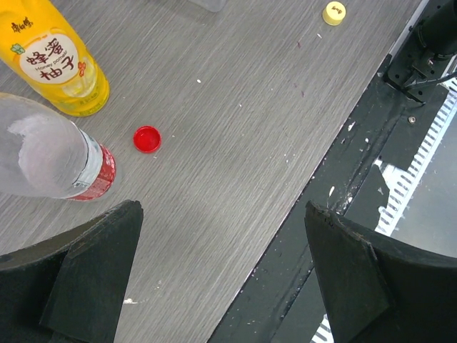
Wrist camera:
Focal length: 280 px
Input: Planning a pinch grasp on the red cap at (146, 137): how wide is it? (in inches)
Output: 1.3
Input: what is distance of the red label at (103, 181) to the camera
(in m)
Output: 0.262
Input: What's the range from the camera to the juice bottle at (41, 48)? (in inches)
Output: 8.5
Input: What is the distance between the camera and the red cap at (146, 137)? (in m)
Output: 0.337
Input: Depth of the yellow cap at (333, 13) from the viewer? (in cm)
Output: 39.0
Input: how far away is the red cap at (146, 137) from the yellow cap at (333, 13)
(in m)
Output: 0.310
